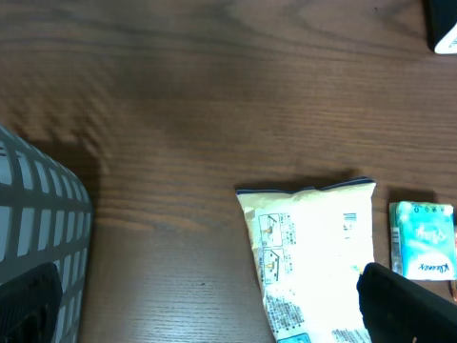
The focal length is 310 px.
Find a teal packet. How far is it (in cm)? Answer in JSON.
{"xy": [424, 251], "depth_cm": 29.1}
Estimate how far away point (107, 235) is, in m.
0.321
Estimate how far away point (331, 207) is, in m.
0.286
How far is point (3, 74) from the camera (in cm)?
34.6
